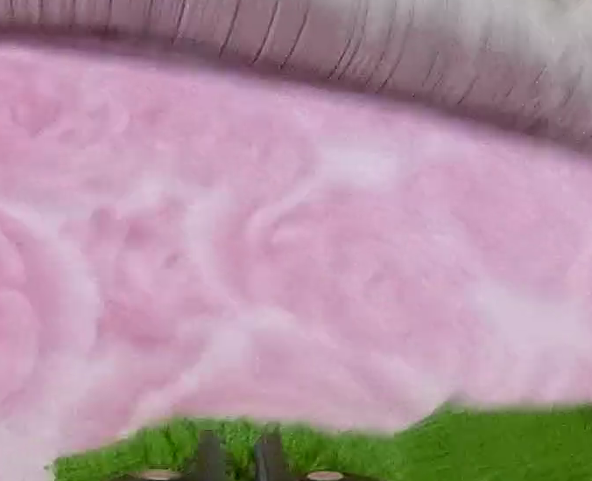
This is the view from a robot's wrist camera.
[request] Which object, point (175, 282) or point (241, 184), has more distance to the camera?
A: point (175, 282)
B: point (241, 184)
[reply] B
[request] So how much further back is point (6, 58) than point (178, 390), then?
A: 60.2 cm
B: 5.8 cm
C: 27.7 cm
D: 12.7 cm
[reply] D
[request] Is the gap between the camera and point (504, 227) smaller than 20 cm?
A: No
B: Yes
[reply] A
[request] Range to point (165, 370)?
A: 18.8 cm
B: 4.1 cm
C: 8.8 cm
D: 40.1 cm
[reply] A
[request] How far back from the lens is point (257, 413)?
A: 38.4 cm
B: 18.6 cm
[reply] B
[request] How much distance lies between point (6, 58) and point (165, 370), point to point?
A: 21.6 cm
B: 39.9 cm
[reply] A
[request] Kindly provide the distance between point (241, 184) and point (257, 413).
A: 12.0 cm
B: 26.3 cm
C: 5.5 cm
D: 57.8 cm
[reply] A
